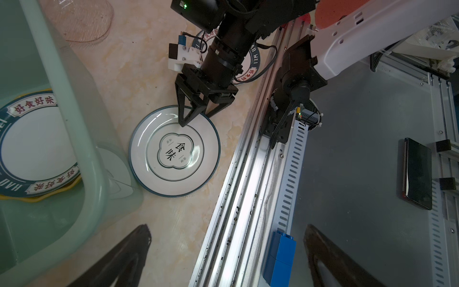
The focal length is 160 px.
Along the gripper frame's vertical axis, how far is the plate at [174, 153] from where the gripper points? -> It's 8.8 cm down.
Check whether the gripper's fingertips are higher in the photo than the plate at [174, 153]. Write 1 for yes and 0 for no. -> 0.
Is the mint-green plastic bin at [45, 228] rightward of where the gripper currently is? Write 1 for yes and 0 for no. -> 0
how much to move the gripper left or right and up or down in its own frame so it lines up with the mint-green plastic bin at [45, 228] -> It's 30.2 cm left and 15.9 cm down.
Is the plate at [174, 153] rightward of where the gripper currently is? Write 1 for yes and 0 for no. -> 0
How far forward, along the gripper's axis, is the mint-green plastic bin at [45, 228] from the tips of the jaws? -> It's 12.2 cm.
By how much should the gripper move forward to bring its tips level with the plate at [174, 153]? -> 23.1 cm forward.
